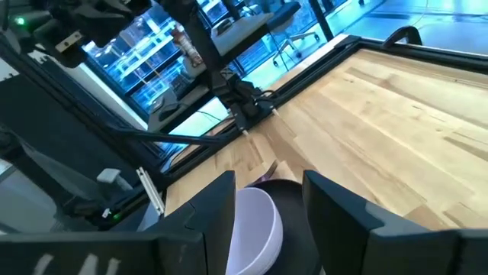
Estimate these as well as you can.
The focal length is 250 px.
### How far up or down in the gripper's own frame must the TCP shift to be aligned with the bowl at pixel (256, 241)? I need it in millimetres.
Down 248 millimeters.

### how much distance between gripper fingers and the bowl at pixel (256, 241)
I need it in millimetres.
~336 millimeters.

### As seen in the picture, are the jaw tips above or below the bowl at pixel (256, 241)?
Above.

